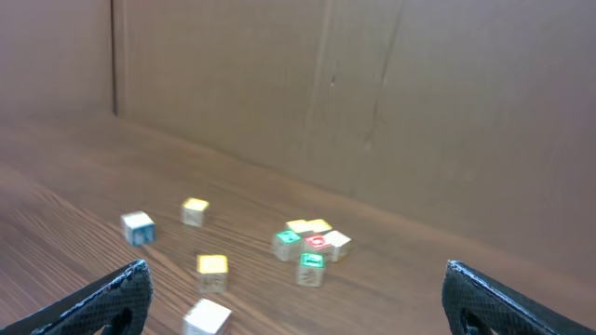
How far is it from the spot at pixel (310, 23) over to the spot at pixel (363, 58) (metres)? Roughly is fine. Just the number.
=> 0.14
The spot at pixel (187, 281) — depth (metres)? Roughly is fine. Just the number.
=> 0.36
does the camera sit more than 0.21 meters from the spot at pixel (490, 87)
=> Yes.
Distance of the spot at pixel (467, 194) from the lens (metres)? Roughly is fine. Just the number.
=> 0.56
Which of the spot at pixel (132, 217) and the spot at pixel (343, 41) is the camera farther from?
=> spot at pixel (343, 41)
